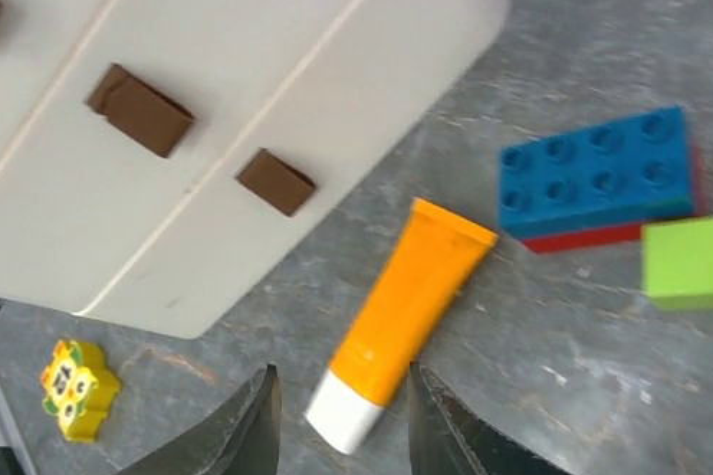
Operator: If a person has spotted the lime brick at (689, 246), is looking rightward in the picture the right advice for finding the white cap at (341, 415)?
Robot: no
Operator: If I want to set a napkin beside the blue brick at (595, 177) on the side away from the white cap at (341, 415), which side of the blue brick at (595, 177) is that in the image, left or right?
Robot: right
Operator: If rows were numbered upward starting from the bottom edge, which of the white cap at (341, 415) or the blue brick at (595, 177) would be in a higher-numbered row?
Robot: the blue brick
